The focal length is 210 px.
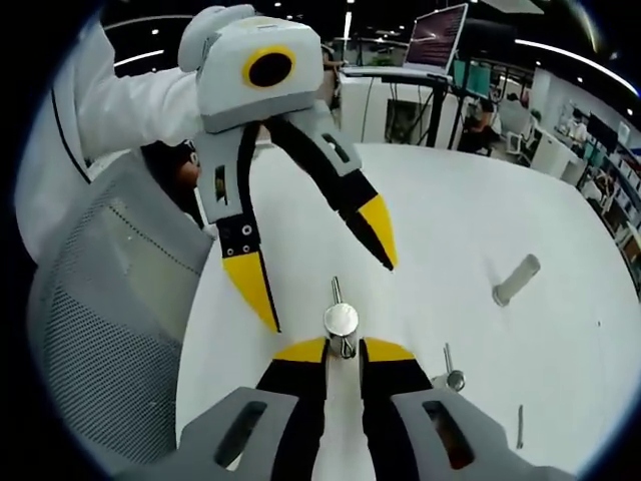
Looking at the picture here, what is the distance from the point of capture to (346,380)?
14.3 centimetres

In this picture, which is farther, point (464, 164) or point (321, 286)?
point (464, 164)

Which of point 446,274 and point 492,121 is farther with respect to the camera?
point 492,121

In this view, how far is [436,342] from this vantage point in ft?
0.518

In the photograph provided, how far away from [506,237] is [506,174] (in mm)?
266

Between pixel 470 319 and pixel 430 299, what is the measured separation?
0.048 m

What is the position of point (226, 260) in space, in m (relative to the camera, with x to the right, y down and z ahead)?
(-0.057, 0.007, 0.104)

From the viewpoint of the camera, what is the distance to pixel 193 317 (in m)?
0.175

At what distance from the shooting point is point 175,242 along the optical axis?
0.197 metres

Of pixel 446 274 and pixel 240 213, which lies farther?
pixel 446 274

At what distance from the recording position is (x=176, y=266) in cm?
19.5

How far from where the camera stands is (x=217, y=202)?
10.4 cm

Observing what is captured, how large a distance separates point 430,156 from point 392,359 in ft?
1.391

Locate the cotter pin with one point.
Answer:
(337, 291)

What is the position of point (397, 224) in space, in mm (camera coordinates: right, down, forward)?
(78, -26, 254)

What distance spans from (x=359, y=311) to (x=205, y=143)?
0.176 meters

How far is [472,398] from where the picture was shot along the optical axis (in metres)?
0.117

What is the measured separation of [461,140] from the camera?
1644mm
